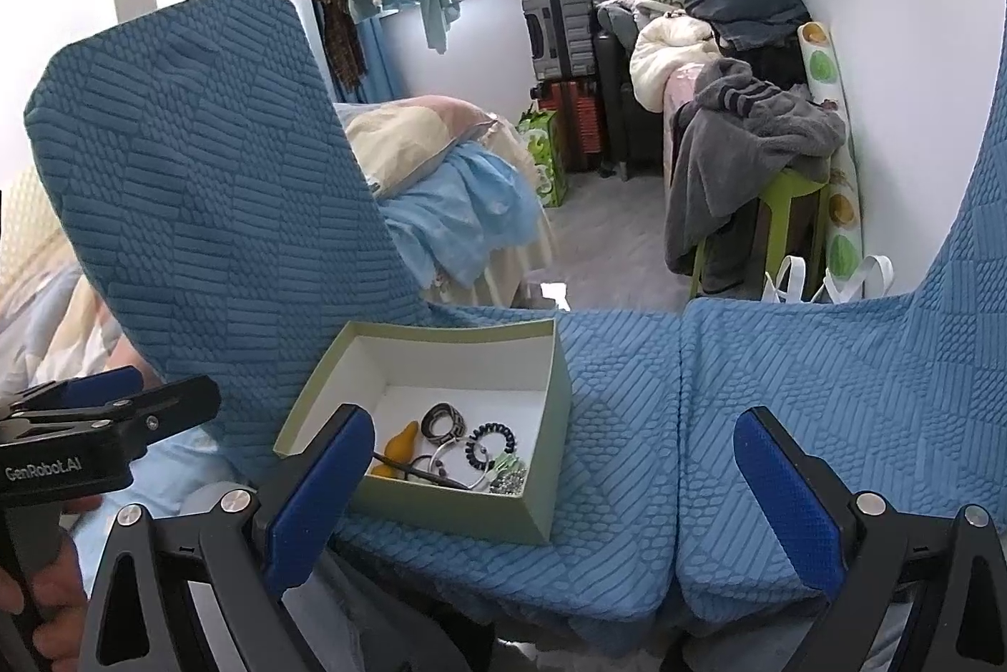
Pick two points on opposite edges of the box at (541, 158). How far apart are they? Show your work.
True size ≈ 37.4 cm
Endpoints: (535, 111), (549, 206)
Size in pixels = sqrt((549 - 535)^2 + (206 - 111)^2) = 96 px
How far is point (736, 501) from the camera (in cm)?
32.8
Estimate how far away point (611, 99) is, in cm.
160.0
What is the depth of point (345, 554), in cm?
37.9
